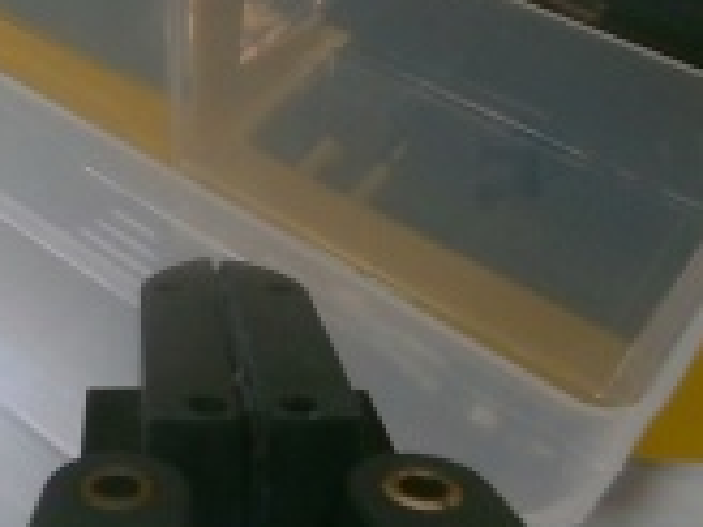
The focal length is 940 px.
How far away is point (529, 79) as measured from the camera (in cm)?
16.8

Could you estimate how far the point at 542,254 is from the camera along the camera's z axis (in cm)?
20.0

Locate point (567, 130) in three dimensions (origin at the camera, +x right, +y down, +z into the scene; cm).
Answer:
(3.6, -2.3, 17.3)

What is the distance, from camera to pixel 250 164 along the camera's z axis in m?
0.218

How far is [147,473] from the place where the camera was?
0.071 meters

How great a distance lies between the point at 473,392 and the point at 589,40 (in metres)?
0.075

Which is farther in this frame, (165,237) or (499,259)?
(499,259)

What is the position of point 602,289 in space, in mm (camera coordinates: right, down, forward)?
(47, 5, 197)

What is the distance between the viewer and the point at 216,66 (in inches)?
7.92

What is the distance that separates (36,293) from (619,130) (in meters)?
0.102

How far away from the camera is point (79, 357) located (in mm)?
173

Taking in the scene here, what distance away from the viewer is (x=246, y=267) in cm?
10.9

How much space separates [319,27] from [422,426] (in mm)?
96

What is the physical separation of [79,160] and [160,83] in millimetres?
100

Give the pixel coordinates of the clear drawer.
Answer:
(340, 173)

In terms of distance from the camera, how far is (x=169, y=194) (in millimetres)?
106

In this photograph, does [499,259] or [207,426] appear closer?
[207,426]

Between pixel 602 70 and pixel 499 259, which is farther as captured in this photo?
pixel 499 259
